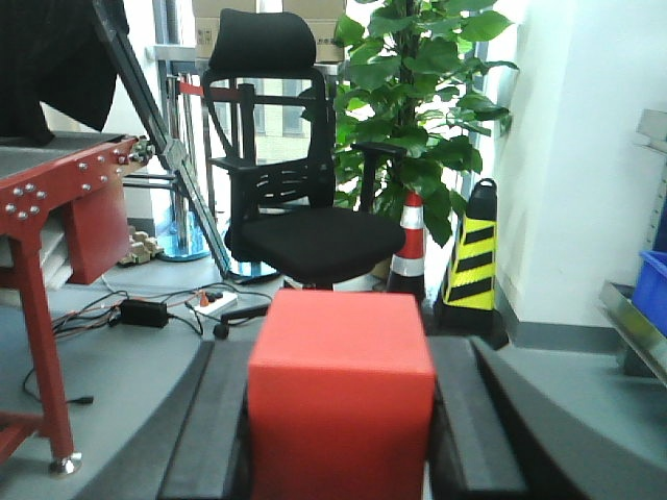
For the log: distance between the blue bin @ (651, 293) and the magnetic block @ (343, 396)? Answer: ~161.9 cm.
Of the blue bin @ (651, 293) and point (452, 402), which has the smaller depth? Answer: Point (452, 402).
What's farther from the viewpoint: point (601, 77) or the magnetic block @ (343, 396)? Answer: Point (601, 77).
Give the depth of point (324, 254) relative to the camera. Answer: ~151.3 cm.
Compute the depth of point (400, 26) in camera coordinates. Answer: ~184.6 cm.
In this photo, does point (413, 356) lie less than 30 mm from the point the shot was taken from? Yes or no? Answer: No.
